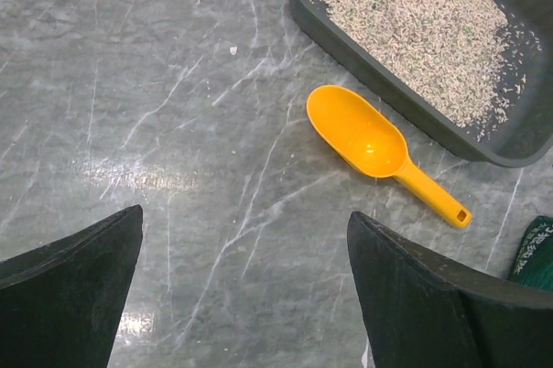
How far apart sideways are the gripper tips and the orange scoop located at <373, 146>, and in what direction? (in metres) A rough figure will do. Reply in plain English.

Around 0.13 m to the right.

In the approach direction, what's the distance between the fingertips and the orange scoop located at <373, 146>? (in metres) A rough figure will do. Reply in plain English.

Something like 0.19 m.

